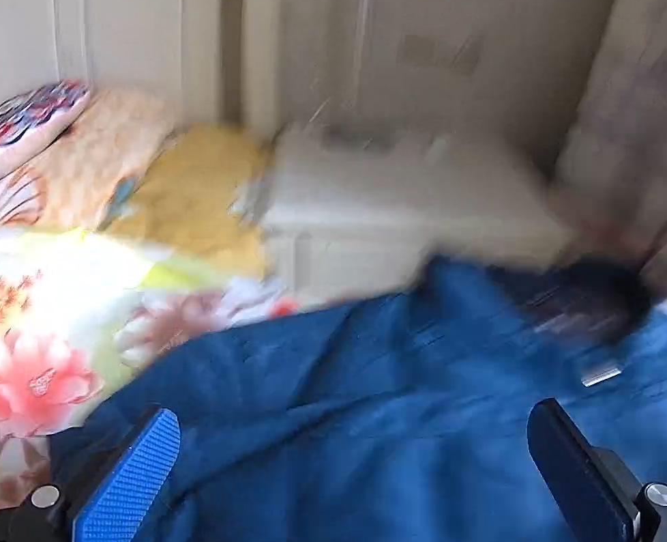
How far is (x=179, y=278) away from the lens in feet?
1.037

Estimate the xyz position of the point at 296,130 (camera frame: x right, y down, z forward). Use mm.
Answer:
(-83, -310, 891)

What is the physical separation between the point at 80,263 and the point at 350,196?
0.472 metres

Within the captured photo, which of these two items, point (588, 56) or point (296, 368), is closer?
point (296, 368)

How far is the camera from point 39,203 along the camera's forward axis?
53.2 centimetres

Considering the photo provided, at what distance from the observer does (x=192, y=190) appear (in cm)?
69.0

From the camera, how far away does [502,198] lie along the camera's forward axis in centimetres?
72.1

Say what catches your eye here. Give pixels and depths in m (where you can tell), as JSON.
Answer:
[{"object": "blue jacket", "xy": [387, 487]}, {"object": "white nightstand", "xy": [400, 207], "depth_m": 0.666}]

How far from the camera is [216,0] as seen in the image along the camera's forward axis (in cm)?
71.7

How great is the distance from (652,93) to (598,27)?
34.2cm

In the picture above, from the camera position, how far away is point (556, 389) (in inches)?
8.26

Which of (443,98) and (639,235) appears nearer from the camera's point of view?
(639,235)

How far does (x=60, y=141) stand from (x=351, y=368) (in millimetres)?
714

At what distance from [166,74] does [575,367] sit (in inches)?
36.66

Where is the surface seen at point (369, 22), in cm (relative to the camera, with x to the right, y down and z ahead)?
(7.2, -53.6, 79.5)

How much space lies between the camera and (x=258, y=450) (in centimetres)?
14.9

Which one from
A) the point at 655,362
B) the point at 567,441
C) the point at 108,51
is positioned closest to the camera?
the point at 567,441

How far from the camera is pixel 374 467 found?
13.7 cm
